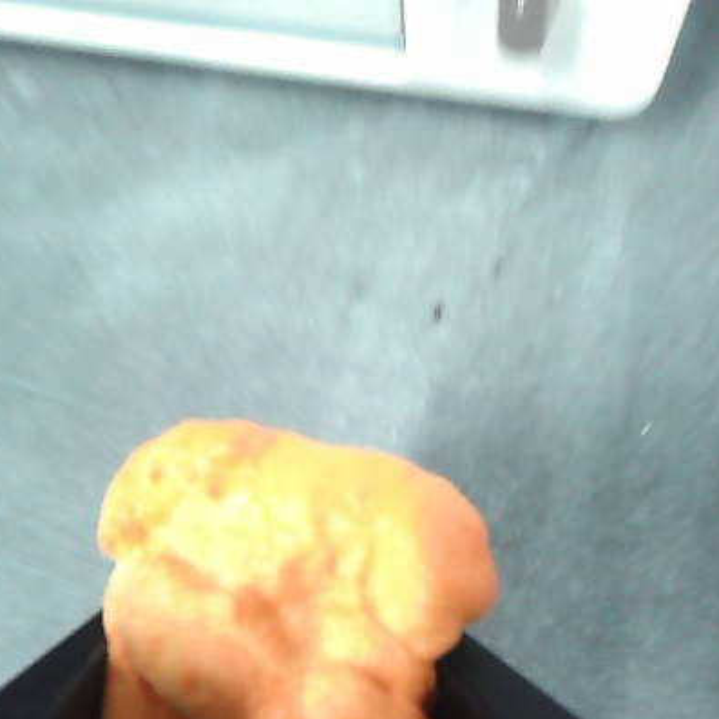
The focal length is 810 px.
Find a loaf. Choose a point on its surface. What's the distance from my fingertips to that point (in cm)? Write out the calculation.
Where the fingertips would meet: pixel (268, 628), depth ≈ 12.3 cm
Loaf: pixel (294, 634), depth ≈ 9.4 cm
Forward = object depth - fingertip depth = 9.4 - 12.3 = -2.9 cm
Right of the fingertips ≈ 0.3 cm
Down from the fingertips ≈ -0.6 cm
Straight-line distance = √(forward² + right² + down²) = √((-2.9)² + 0.3² + (-0.6)²) = 3.0 cm
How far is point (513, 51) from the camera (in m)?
0.18
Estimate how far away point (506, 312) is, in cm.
23.5
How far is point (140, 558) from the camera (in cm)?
10.1
